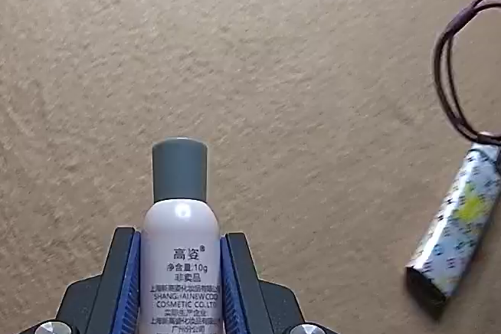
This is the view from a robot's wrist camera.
[request] If a scanner read this picture from top to bottom, which of the grey cap at (178, 162) or the patterned lighter would get scanned first?
[reply] the grey cap
[request] If the grey cap at (178, 162) slides right in the image, does the sideways gap between it and the patterned lighter get smaller?
[reply] yes
[request] Reading the scene right to left like a line of text, which comes first, the grey cap at (178, 162) or the patterned lighter?
[reply] the patterned lighter
